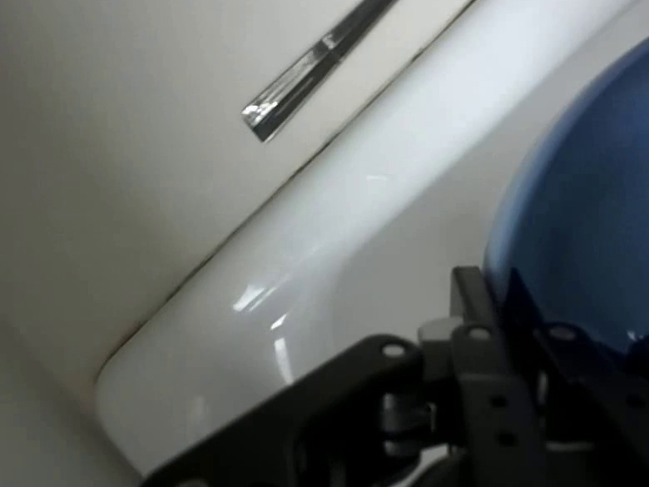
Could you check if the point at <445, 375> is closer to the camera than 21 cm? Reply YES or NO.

YES

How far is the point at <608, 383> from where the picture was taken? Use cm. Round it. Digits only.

10

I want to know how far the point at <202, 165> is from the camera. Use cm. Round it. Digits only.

31

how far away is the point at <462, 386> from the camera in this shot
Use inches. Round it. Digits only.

4

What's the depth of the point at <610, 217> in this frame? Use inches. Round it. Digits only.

7

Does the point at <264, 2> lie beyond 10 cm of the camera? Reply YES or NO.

YES

